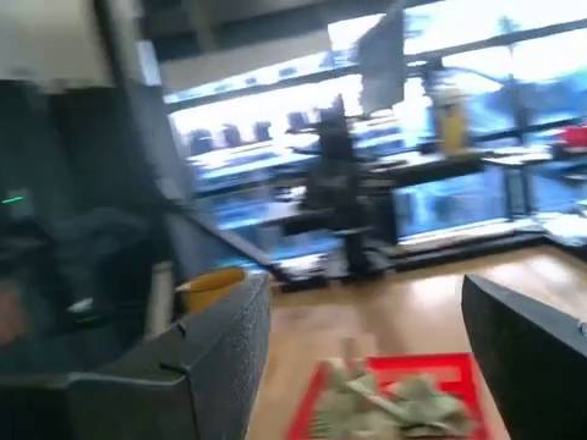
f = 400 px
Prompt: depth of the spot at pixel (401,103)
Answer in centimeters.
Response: approx. 124 cm

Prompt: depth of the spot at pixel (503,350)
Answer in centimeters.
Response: approx. 8 cm

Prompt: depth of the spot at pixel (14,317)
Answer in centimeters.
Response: approx. 88 cm

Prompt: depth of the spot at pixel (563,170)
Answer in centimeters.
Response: approx. 271 cm

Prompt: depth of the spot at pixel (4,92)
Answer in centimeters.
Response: approx. 149 cm

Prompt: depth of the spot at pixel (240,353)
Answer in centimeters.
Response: approx. 8 cm

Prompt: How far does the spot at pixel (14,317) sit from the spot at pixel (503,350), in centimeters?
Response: approx. 102 cm

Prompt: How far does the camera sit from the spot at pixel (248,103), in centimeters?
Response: approx. 312 cm

